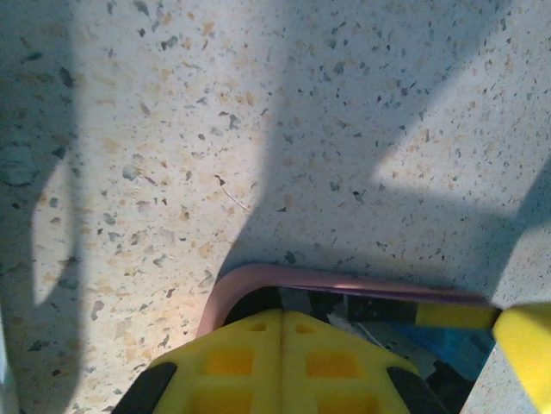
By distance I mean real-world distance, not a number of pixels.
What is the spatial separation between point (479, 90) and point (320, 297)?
0.105 meters

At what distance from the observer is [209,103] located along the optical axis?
0.267 feet

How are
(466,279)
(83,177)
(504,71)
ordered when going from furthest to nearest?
(466,279) → (504,71) → (83,177)

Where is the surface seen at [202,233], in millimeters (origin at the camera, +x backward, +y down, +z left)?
(-88, 7, 19)

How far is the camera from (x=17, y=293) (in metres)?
0.071

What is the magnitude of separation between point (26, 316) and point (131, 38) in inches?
2.52

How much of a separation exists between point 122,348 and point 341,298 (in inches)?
2.48

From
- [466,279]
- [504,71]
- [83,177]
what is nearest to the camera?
[83,177]

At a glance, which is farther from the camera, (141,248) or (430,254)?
(430,254)

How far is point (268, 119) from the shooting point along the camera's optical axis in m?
0.090

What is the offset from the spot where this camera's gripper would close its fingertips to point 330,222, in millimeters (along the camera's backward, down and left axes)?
(-17, -29, -17)

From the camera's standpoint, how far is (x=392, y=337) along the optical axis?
124 mm

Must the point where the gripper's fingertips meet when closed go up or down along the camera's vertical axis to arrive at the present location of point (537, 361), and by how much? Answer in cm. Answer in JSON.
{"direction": "down", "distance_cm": 2.6}

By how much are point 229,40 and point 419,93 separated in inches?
2.81

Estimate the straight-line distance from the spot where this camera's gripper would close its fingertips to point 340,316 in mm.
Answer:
24

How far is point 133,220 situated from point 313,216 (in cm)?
5.3

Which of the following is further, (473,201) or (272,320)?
(473,201)

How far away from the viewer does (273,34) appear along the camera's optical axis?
0.085m

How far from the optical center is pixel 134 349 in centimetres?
8.7

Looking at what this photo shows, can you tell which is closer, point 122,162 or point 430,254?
point 122,162

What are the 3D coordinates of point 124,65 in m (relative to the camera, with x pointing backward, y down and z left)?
(-0.070, -0.030, 0.032)

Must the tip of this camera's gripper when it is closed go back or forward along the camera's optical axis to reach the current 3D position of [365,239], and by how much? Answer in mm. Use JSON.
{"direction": "forward", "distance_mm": 27}

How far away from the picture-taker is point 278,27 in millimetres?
85

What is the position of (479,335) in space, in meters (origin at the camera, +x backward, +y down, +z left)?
(-0.151, 0.059, -0.093)

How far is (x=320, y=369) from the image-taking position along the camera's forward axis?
69mm

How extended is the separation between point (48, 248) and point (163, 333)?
3.6 cm

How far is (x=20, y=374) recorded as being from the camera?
75 millimetres
